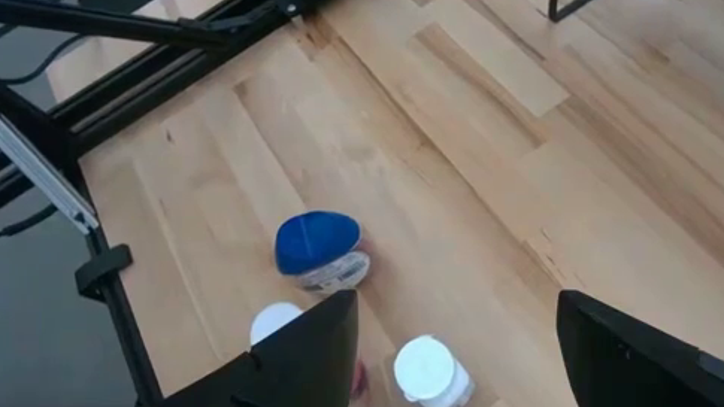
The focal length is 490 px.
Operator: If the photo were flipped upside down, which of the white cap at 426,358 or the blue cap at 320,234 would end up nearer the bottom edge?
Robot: The blue cap.
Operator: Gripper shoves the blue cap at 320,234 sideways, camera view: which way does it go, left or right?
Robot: Left.
